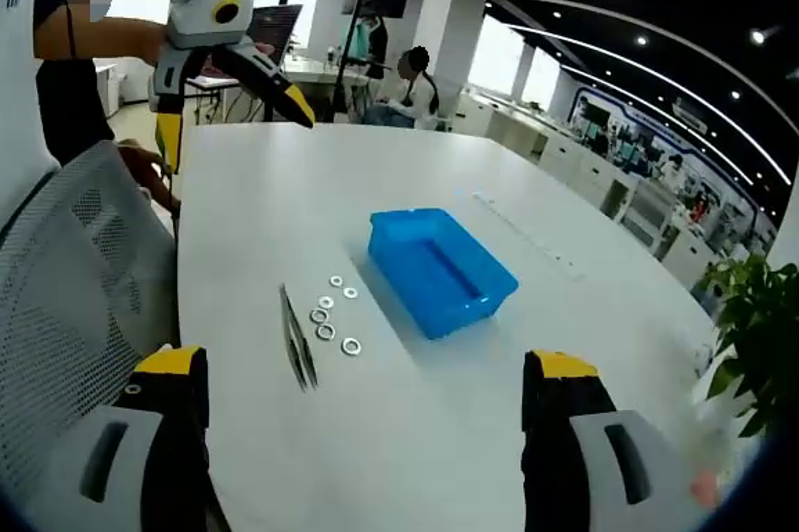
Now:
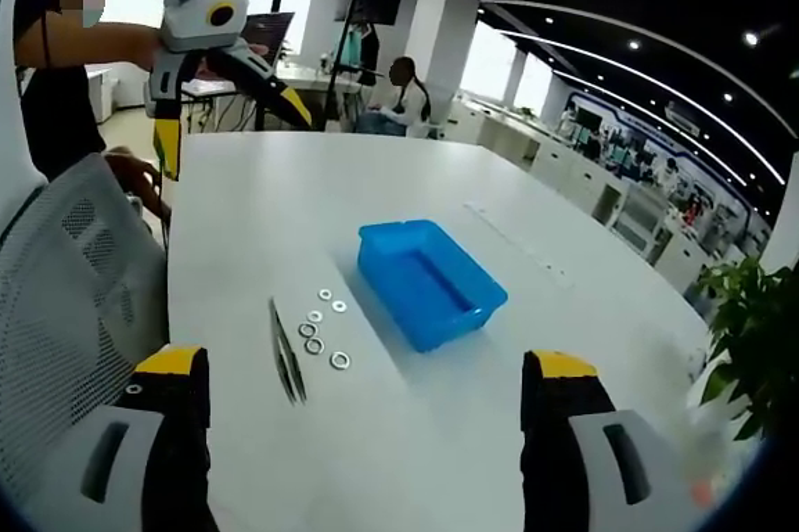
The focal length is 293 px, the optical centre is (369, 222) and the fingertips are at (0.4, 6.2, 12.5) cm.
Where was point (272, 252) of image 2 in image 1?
[282, 240]
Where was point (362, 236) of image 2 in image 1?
[373, 223]
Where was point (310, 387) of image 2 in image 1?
[321, 372]
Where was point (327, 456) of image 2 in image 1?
[336, 444]
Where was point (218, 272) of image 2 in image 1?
[228, 258]
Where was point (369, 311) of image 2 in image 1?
[380, 297]
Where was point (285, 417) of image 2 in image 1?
[294, 404]
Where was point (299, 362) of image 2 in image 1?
[310, 347]
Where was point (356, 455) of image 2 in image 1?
[366, 442]
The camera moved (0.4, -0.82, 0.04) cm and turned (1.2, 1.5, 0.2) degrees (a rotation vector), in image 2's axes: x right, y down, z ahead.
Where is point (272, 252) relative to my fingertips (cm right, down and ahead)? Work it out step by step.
Same point in image 1: (282, 240)
Lens distortion: small
With the camera's turn undone = (282, 240) rotated by (-1.2, -1.5, -0.2) degrees = (274, 247)
Shift in y = 247 - 252 = -5 px, too small to triangulate
Depth by eye ~ 36.0 cm
Right of the camera ~ -12.5 cm
Down from the camera ~ 3.9 cm
Offset = (right, down, depth) - fingertips = (-12.5, 3.9, 36.0) - (0.4, 6.2, 12.5) = (-12.9, -2.3, 23.5) cm
If I closed now, would that point be between the fingertips? no
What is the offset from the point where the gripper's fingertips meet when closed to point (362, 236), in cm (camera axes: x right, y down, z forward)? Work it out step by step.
Same point in image 1: (373, 223)
Lens distortion: small
With the camera's turn undone = (373, 223) rotated by (-1.2, -1.5, -0.2) degrees = (365, 229)
Shift in y = 229 - 236 = -7 px, too small to triangulate
Depth by eye ~ 35.2 cm
Right of the camera = (x - centre x) * depth / focal length = (362 - 369) * 35.2 / 293 = -0.8 cm
Down from the camera = (y - centre y) * depth / focal length = (236 - 222) * 35.2 / 293 = 1.7 cm
Offset = (right, down, depth) - fingertips = (-0.8, 1.7, 35.2) - (0.4, 6.2, 12.5) = (-1.2, -4.5, 22.7) cm
If I closed now, would that point be between the fingertips? no
